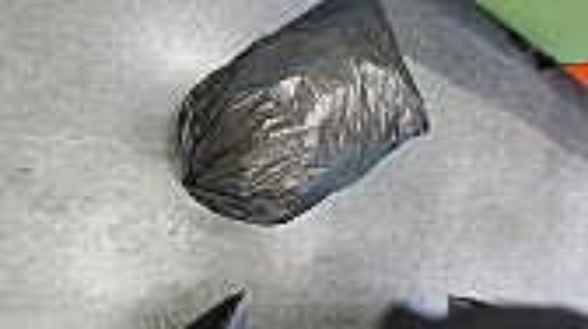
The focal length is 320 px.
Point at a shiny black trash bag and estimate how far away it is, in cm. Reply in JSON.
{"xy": [302, 117], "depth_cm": 36.8}
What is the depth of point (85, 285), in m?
0.488
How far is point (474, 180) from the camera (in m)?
0.857
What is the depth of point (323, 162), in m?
0.385
